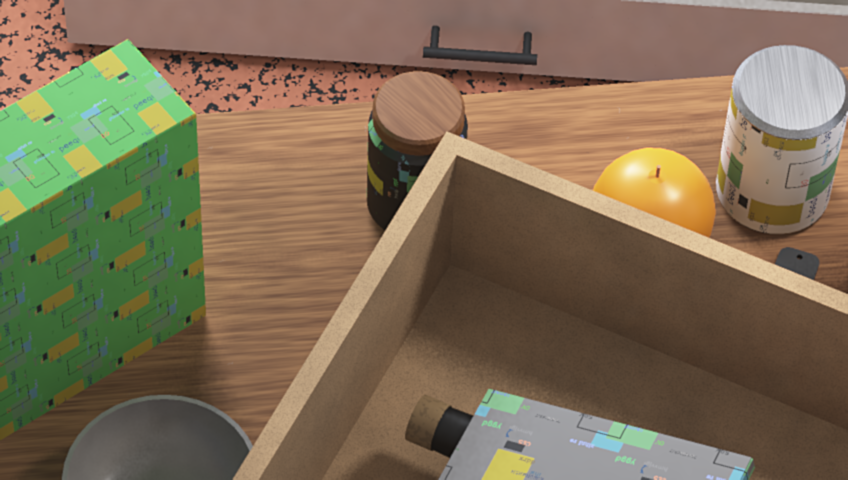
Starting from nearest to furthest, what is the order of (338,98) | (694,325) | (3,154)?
(3,154) < (694,325) < (338,98)

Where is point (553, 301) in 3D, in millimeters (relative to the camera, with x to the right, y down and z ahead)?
(82, 39, 2060)

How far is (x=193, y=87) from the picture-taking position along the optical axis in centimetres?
313.4

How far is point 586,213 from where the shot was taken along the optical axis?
1.971m

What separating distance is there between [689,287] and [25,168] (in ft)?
1.350

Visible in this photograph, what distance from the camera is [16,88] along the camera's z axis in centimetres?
312.8

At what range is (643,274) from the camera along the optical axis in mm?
1992

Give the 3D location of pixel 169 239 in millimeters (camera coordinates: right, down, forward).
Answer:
(-153, 0, 1965)

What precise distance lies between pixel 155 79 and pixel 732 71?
129.1 centimetres

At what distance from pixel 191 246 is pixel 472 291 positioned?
193mm

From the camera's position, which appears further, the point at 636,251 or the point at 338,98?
the point at 338,98

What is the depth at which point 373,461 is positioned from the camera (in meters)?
1.996

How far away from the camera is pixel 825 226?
2111 mm

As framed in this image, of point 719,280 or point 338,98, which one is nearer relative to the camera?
point 719,280

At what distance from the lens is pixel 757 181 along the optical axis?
206.2cm

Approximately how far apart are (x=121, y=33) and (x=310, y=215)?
1.056 meters

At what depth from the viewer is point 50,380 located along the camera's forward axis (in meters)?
1.989
